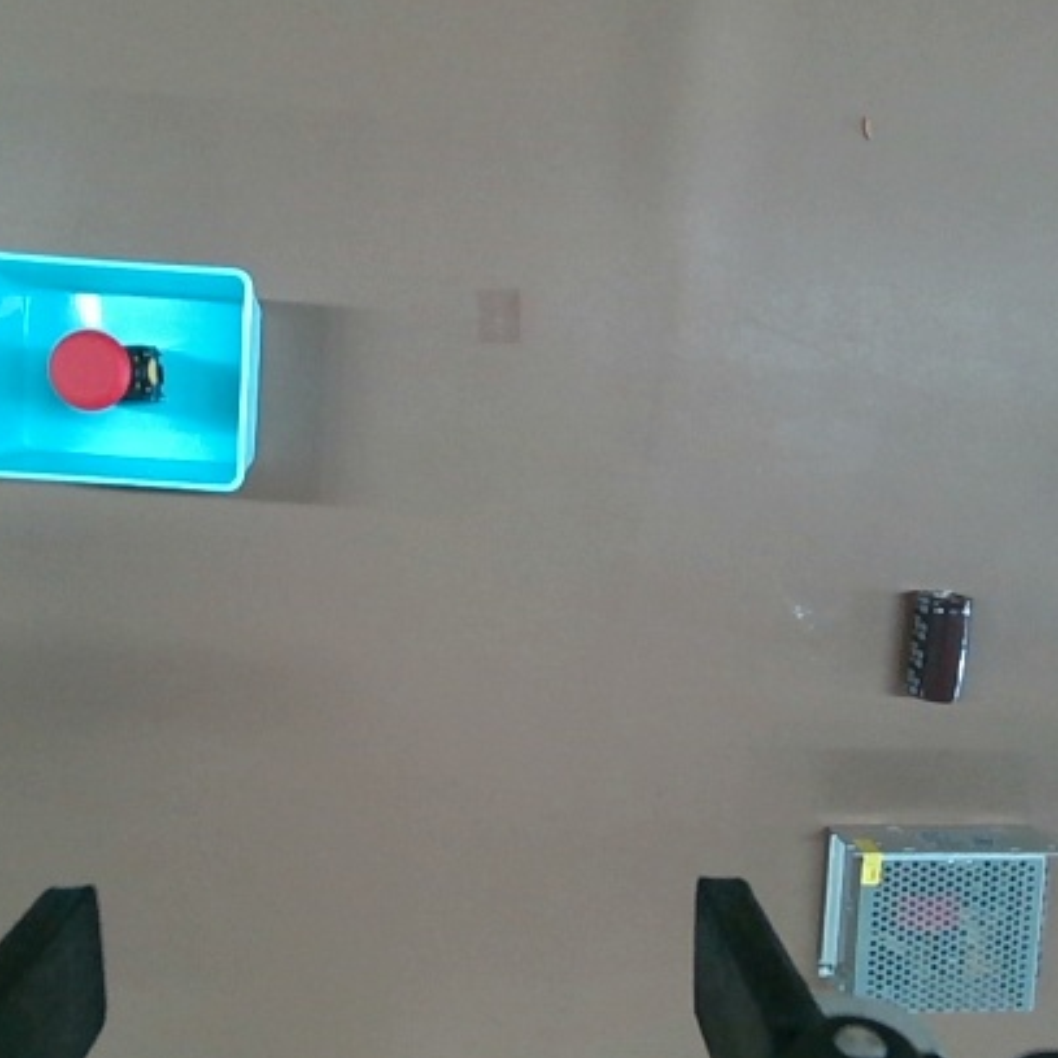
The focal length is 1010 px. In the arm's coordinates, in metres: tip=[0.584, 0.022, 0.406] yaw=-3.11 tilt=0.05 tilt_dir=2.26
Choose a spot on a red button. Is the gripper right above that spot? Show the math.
Red button: at (87, 360)
Where the gripper would land: (429, 544)
Error right in the image ≈ -0.160 m
Error up in the image ≈ 0.105 m
Image right, in the arm's axes = (cos(yaw), sin(yaw)) = (cos(-3.11), sin(-3.11)) = (-1.000, -0.032)
Image up, in the arm's axes = (-sin(yaw), cos(yaw)) = (0.032, -1.000)
Move = error right · image right + error up · image up = -0.160 · (-1.000, -0.032) + 0.105 · (0.032, -1.000) = (0.163, -0.100) m
Goal = tip + move = (0.584, 0.022) + (0.163, -0.100) = (0.747, -0.078) m
Length of the move = √(0.163² + (-0.100)²) = 0.191 m
Lined up (within 0.02 m)? 0.191 ≥ 0.02, so no
